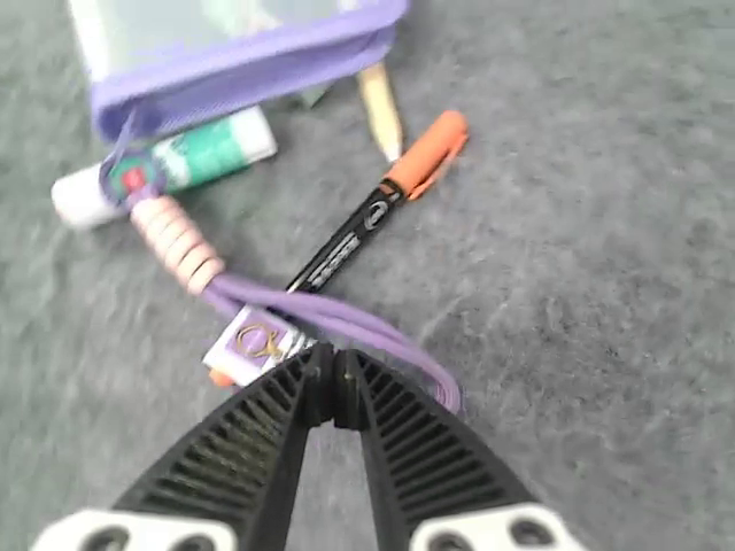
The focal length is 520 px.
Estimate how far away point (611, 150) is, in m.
0.223
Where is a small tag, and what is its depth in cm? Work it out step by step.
Pixel: (258, 339)
Edges: (234, 381), (282, 319)
Size in pixels = sqrt((282 - 234)^2 + (381 - 319)^2) = 78 px
Actual size: about 2.7 cm
Distance = focal length * actual size / size in pixels = 520 * 2.7 / 78 = 18.0 cm
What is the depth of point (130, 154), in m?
0.197
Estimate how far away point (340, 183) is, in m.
0.216
